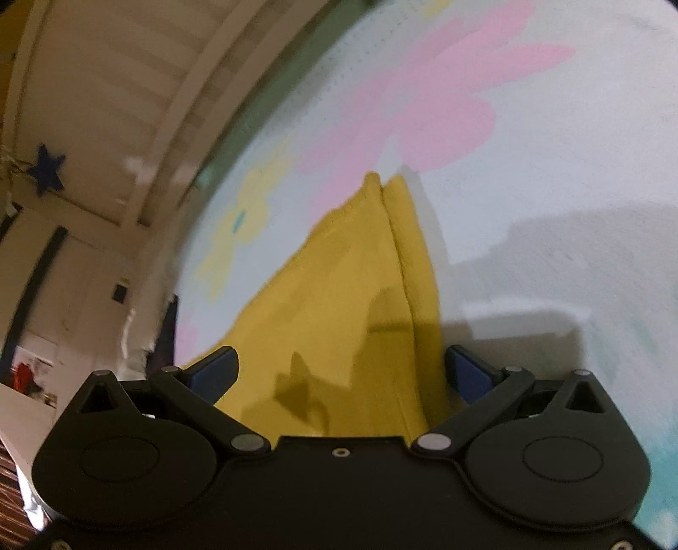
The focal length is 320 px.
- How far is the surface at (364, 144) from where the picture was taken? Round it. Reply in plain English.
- The range from the camera to the surface at (364, 144) is 25 centimetres.
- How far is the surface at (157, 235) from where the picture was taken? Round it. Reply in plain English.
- Looking through the camera, the surface at (157, 235) is about 103 centimetres away.
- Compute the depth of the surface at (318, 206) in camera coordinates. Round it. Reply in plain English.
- The surface at (318, 206) appears at a camera distance of 27 centimetres.
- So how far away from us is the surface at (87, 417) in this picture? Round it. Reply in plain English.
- Measured from the camera, the surface at (87, 417) is 5 centimetres away.
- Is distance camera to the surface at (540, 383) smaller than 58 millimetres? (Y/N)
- N
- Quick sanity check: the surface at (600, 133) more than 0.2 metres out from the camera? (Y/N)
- N
